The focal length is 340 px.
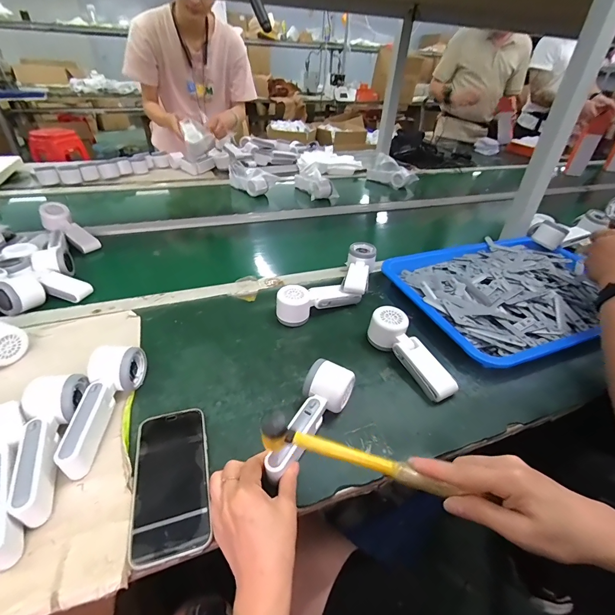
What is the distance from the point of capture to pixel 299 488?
37.5 centimetres

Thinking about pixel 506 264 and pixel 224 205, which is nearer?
pixel 506 264

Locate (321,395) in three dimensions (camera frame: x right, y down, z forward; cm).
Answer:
(1.8, 11.4, 44.0)

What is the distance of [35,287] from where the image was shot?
594 millimetres

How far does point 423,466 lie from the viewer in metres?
0.303

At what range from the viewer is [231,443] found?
0.416 meters

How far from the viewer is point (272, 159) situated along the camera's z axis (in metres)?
1.470

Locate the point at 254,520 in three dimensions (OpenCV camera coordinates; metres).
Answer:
(-0.047, 0.190, 0.302)

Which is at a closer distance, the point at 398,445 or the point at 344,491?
the point at 344,491

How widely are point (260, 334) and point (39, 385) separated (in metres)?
0.297

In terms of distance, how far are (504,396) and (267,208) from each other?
0.929 metres

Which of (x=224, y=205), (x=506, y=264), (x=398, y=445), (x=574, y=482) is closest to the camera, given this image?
(x=398, y=445)

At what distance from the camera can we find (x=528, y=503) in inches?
10.27

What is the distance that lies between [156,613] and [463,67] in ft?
8.521

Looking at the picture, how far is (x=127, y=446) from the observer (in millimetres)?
401

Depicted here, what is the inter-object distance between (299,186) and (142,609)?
116.0 cm

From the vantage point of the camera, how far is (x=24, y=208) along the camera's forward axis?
3.525 ft

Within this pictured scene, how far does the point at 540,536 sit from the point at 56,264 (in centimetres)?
83.1

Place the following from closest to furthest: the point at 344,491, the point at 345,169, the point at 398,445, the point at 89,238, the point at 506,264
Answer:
the point at 344,491, the point at 398,445, the point at 506,264, the point at 89,238, the point at 345,169

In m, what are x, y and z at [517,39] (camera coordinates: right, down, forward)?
(1.163, -1.481, 1.871)

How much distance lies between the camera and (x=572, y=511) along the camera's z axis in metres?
0.258

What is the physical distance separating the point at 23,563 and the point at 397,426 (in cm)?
41.0

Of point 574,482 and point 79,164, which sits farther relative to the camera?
point 79,164
